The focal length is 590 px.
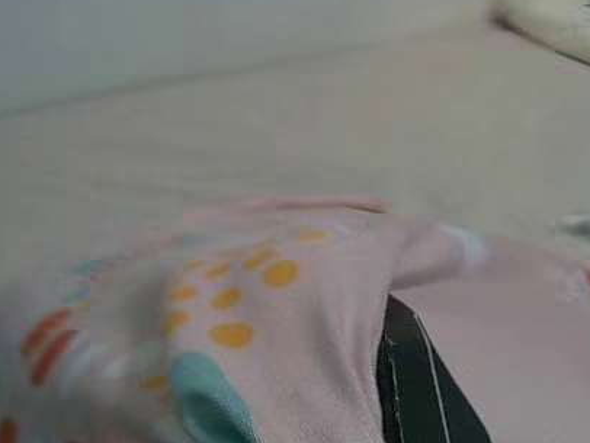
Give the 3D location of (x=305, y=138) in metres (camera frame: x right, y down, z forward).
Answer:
(0.015, -0.118, 0.858)

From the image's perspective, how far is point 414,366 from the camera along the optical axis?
0.082 metres

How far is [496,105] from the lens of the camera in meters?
0.936

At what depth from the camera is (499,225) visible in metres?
0.672

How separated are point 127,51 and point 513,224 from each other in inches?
26.13

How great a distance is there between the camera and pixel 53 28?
90.6cm

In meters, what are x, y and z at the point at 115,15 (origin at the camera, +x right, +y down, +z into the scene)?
(-0.283, -0.325, 0.934)

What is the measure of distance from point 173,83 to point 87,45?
15.3 cm

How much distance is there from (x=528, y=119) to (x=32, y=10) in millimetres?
761

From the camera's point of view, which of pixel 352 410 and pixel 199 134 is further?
pixel 199 134

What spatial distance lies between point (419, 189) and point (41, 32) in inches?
24.31

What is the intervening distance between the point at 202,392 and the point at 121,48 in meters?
0.979

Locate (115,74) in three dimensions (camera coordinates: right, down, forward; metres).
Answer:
(-0.298, -0.243, 0.982)

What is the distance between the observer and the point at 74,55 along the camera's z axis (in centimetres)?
93.7

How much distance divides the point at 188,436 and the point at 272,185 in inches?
27.71

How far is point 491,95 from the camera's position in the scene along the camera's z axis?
96.7 centimetres

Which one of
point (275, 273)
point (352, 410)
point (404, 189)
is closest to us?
point (352, 410)

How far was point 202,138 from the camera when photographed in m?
0.859

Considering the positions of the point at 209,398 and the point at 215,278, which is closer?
the point at 209,398

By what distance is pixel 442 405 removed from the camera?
7.7cm

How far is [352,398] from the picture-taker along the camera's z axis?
0.236 feet

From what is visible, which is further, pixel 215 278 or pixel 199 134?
pixel 199 134

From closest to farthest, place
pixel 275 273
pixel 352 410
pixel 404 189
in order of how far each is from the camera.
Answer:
pixel 352 410, pixel 275 273, pixel 404 189
